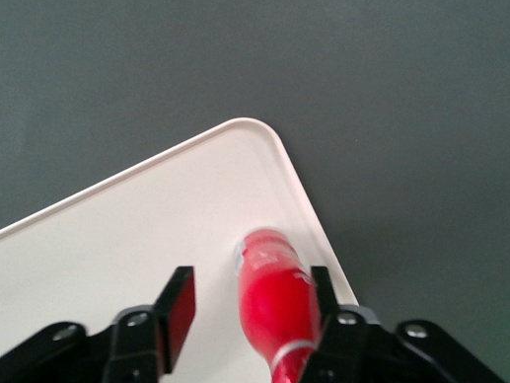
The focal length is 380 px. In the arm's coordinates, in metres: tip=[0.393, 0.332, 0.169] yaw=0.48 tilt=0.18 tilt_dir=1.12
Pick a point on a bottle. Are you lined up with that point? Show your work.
Bottle: at (271, 298)
Where the gripper would land: (231, 212)
Offset right in the image ≈ 0.014 m
Offset up in the image ≈ -0.017 m
Image right, in the arm's axes = (cos(yaw), sin(yaw)) = (cos(0.48), sin(0.48)) = (0.887, 0.462)
Image up, in the arm's axes = (-sin(yaw), cos(yaw)) = (-0.462, 0.887)
Move = offset right × image right + offset up × image up = 0.014 × (0.887, 0.462) + (-0.017) × (-0.462, 0.887) = (0.020, -0.009) m
New position = tip + move = (0.393, 0.332) + (0.020, -0.009) = (0.413, 0.323) m
Length of the move = √(0.020² + (-0.009)²) = 0.022 m
Lined up (within 0.02 m)? 0.022 ≥ 0.02, so no
